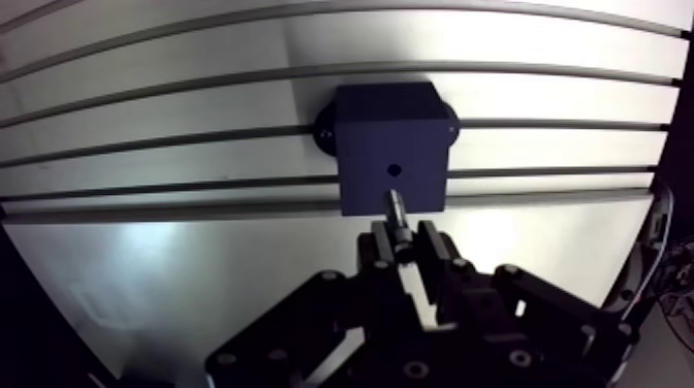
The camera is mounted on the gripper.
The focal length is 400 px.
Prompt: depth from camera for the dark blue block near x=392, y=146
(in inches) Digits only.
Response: 9.8

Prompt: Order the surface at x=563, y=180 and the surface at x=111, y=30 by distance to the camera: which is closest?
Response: surface at x=111, y=30

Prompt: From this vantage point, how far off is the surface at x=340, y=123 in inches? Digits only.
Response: 9.6

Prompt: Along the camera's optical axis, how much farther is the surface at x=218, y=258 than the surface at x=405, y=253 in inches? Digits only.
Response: 9.4

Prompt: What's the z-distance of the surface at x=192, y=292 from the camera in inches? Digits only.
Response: 17.4

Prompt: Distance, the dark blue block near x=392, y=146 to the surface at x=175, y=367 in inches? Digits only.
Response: 20.8

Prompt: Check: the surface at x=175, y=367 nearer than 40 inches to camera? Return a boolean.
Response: true

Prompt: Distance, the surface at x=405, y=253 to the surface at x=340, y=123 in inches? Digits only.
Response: 4.2

